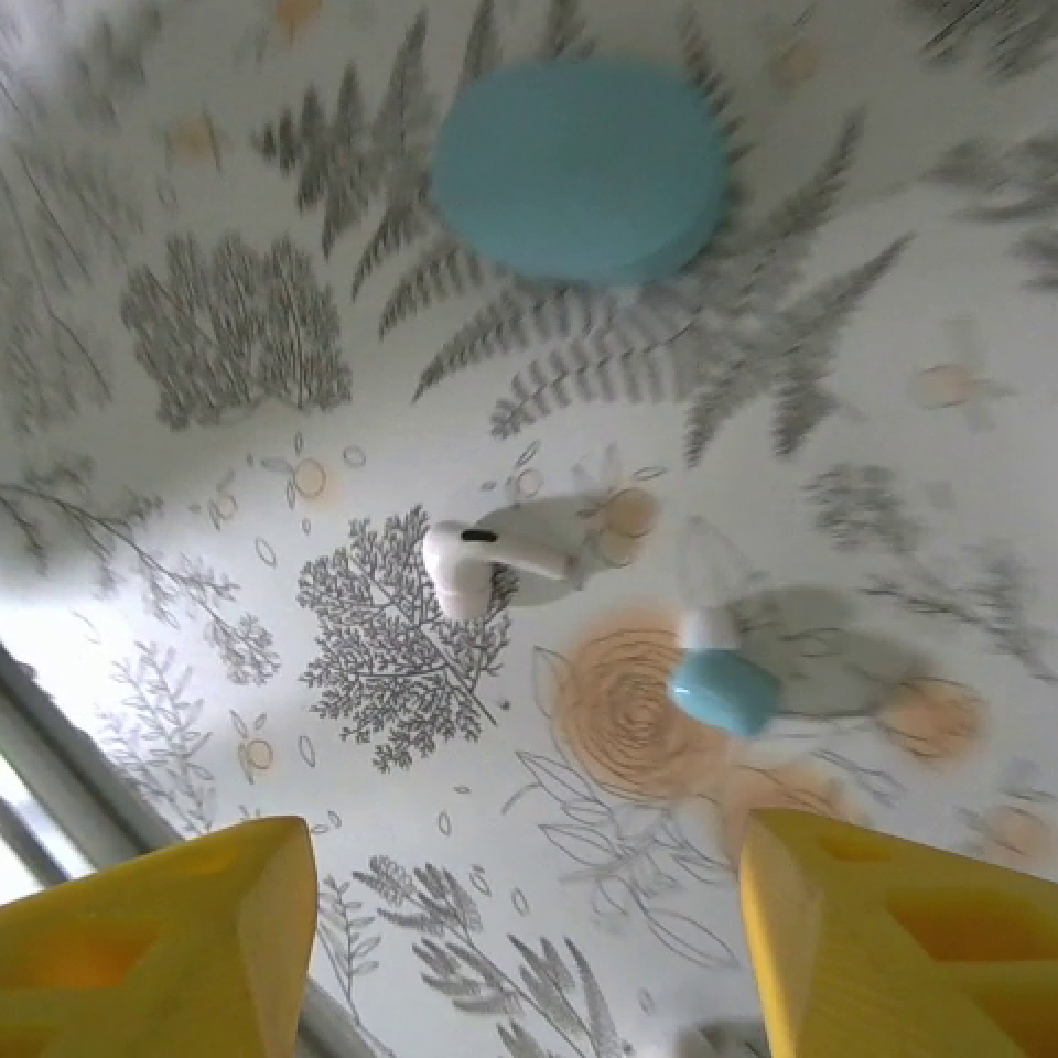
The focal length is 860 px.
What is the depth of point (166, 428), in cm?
23.1
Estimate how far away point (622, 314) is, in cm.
19.0
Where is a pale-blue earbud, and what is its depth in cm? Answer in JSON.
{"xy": [715, 673], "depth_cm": 17.2}
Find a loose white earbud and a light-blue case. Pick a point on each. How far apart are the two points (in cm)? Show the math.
Loose white earbud: pixel (508, 552), depth ≈ 18.8 cm
Light-blue case: pixel (576, 170), depth ≈ 16.8 cm
Difference across the image ≈ 7.6 cm
Depth difference = 18.8 − 16.8 = 2.0 cm
Straight-line distance = √(difference across the image² + depth difference²) = √(7.6² + 2.0²) = 7.9 cm
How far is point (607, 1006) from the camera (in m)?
0.19
